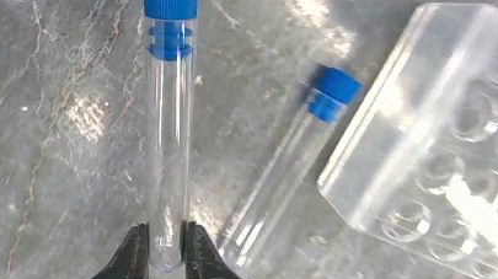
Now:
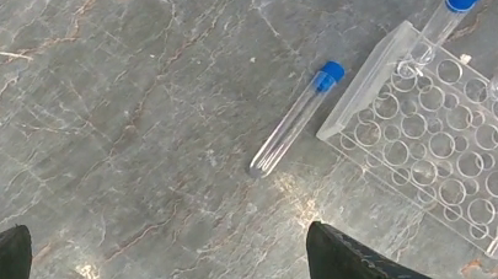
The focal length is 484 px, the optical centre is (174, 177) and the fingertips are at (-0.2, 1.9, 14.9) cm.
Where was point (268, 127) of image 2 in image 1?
[241, 186]
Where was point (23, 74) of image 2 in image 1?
out of view
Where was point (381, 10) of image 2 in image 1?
out of view
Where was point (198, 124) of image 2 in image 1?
[129, 203]
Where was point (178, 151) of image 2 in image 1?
[108, 246]
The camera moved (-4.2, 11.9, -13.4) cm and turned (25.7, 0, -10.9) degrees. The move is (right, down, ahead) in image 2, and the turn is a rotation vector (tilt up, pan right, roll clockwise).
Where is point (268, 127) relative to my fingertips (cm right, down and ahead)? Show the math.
In image 1: (241, 186)
Lens distortion: small
With the camera's turn undone = (241, 186) rotated by (-25.7, 0, 10.9) degrees = (223, 435)
Disparity in y = 435 - 127 = 308 px
Pixels from centre = 435 - 177 = 258 px
Depth = (focal length * move down - pixels from centre * move ahead) / disparity = (484 * 11.9 - 258 * (-13.4)) / 308 = (5759.6 - (-3457.2)) / 308 = 9216.8 / 308 = 29.9 cm
Right of the camera = (x - centre x) * depth / focal length = (268 - 174) * 29.9 / 484 = 5.8 cm
Down from the camera = (y - centre y) * depth / focal length = (127 - 177) * 29.9 / 484 = -3.1 cm
Offset = (right, down, depth) - fingertips = (5.8, -3.1, 29.9) - (-0.2, 1.9, 14.9) = (6.0, -5.0, 15.0) cm
Between the fingers? no
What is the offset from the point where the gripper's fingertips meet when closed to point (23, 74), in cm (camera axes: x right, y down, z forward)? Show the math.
In image 1: out of view, so can't triangulate
Estimated depth ≈ 30.0 cm
Right of the camera = (x - centre x) * depth / focal length = (23 - 174) * 30.0 / 484 = -9.4 cm
Down from the camera = (y - centre y) * depth / focal length = (74 - 177) * 30.0 / 484 = -6.4 cm
Offset = (right, down, depth) - fingertips = (-9.4, -6.4, 30.0) - (-0.2, 1.9, 14.9) = (-9.2, -8.3, 15.1) cm
Between the fingers? no
